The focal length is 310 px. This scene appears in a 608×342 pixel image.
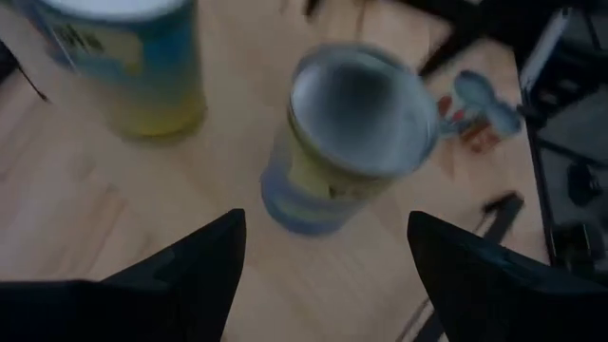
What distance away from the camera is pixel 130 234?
30.4cm

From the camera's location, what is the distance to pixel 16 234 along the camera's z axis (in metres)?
0.281

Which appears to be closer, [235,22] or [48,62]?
[48,62]

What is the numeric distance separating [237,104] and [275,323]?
0.510ft

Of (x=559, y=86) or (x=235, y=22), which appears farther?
(x=559, y=86)

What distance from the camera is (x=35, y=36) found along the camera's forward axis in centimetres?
21.3

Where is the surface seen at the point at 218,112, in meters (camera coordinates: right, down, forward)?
(-0.065, -0.046, 0.228)

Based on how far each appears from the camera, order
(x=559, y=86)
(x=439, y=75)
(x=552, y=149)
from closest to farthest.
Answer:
(x=439, y=75), (x=559, y=86), (x=552, y=149)

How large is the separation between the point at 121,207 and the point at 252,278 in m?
0.207

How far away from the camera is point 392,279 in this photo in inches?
7.98

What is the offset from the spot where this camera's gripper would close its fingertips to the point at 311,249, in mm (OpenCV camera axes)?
(-7, 30, 90)

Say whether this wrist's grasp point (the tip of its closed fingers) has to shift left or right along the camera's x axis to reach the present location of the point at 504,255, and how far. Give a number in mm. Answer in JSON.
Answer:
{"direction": "right", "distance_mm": 37}

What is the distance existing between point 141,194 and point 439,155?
1.334 feet

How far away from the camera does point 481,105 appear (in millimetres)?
413

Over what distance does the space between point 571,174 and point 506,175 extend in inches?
66.22

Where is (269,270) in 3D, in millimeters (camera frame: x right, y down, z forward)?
(-22, 58, 187)

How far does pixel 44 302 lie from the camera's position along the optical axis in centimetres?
3.4

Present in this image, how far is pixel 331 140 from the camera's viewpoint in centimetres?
12.4

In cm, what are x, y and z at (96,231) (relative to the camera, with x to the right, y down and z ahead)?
(-20.5, 5.6, 29.7)

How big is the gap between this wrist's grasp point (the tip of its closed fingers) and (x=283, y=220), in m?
0.091

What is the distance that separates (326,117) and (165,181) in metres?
0.122

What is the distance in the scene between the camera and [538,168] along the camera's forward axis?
0.500 metres

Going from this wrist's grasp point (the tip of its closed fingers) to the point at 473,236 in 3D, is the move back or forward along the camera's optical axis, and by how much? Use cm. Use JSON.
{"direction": "back", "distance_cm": 2.5}

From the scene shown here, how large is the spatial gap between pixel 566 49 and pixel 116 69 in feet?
2.757

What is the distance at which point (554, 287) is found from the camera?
0.058 meters

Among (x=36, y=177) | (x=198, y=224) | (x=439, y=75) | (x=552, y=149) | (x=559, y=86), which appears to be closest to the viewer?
(x=198, y=224)

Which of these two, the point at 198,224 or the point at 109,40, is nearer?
the point at 109,40
